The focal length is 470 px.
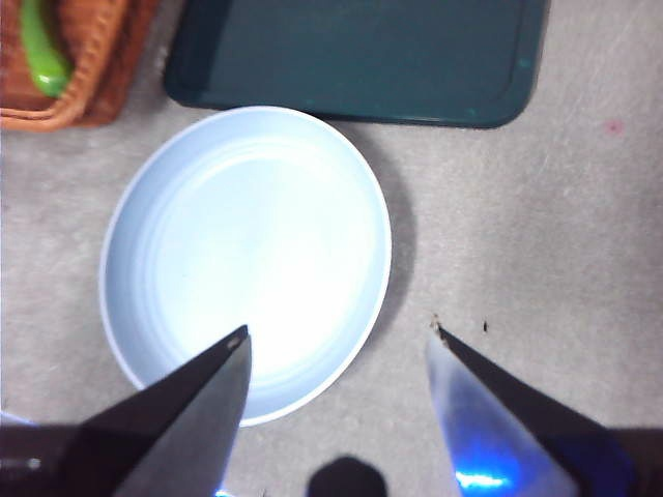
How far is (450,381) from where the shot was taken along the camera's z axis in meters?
0.11

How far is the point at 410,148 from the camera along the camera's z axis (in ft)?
0.97

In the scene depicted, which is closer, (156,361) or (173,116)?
(156,361)

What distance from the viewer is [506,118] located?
27.7 centimetres

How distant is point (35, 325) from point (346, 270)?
0.24m

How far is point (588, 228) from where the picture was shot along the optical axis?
10.08 inches

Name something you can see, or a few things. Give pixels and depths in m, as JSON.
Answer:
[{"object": "blue plate", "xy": [250, 260], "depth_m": 0.311}, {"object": "pepper", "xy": [41, 53], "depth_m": 0.360}]

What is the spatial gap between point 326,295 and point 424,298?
6.0cm

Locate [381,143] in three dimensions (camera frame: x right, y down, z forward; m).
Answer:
(0.027, -0.067, 0.303)

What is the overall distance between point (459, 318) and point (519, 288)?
37mm

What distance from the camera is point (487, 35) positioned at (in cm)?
29.3

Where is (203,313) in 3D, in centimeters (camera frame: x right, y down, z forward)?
(-9.1, 4.4, 31.3)

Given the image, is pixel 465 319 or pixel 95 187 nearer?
pixel 465 319

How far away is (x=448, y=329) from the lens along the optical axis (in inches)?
10.46

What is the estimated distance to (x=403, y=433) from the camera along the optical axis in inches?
10.27

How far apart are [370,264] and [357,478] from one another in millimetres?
122

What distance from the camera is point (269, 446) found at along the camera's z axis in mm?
281

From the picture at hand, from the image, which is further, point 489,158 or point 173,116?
point 173,116
